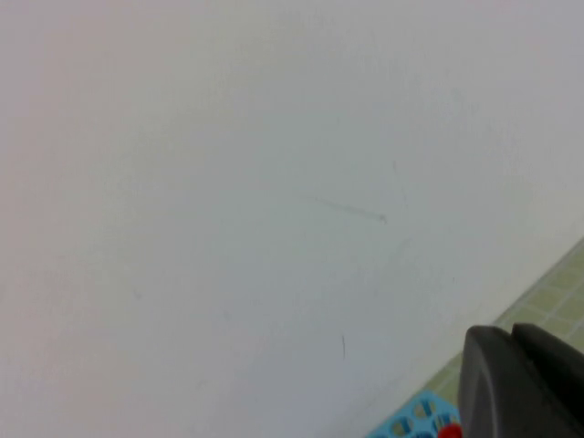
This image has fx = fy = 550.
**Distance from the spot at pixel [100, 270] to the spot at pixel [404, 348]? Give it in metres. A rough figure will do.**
0.38 m

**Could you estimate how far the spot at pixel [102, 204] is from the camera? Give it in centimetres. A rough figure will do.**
44 cm

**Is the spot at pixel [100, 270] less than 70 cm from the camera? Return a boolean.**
true

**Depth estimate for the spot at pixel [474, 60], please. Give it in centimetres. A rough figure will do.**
63 cm

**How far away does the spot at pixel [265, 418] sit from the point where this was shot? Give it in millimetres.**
583 mm

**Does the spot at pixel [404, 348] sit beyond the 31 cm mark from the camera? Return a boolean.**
true

